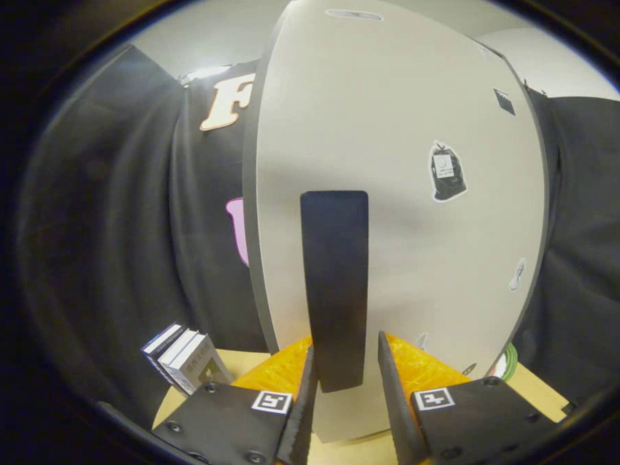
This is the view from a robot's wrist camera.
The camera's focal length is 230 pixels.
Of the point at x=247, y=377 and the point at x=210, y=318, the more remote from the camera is the point at x=210, y=318.
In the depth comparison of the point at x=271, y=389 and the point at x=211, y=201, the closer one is the point at x=271, y=389.
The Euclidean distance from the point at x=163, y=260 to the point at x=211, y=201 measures 30.3cm.
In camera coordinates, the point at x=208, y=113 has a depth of 67.4cm.
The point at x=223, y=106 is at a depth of 66.1cm.
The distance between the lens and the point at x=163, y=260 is 68.4cm.
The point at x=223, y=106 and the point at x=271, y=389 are 90.4cm apart.
